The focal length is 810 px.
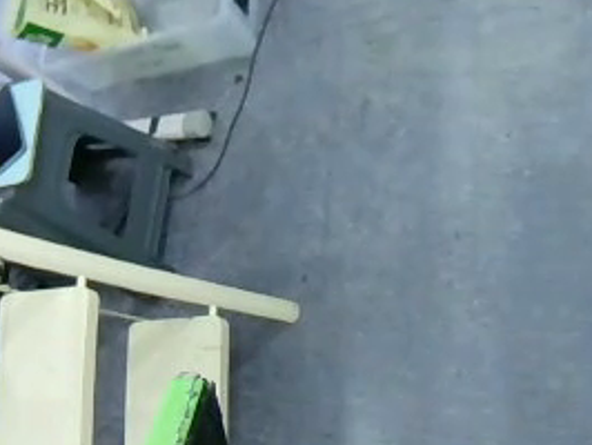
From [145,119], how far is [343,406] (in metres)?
0.85

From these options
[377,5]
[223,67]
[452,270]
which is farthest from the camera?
[223,67]

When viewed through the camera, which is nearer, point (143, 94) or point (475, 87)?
point (475, 87)

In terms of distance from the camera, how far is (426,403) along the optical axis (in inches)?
53.83

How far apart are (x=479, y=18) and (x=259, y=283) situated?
68.8cm

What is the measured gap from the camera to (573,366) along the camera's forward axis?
1.27m

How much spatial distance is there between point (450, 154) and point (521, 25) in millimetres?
299

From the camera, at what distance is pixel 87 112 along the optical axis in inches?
60.52

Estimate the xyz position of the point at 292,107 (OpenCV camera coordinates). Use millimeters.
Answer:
(-9, -241, 1695)

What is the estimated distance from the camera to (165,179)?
66.57 inches

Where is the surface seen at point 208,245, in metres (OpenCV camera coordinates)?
(-0.184, 0.050, 1.676)

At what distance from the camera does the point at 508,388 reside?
131.2 cm

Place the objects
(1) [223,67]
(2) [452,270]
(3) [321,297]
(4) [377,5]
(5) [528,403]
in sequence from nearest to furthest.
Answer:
(5) [528,403] < (2) [452,270] < (3) [321,297] < (4) [377,5] < (1) [223,67]

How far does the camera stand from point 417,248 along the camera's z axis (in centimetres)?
146.5

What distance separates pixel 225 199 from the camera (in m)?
1.70

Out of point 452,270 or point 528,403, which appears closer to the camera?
point 528,403

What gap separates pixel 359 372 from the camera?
144.1 cm

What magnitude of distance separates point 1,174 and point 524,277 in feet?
3.06

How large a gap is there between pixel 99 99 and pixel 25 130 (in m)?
0.63

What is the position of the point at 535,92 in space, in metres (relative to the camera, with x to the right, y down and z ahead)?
(0.445, -0.242, 1.448)

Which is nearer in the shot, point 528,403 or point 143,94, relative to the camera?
point 528,403

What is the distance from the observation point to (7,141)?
1389 millimetres

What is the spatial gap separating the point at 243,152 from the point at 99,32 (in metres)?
0.48
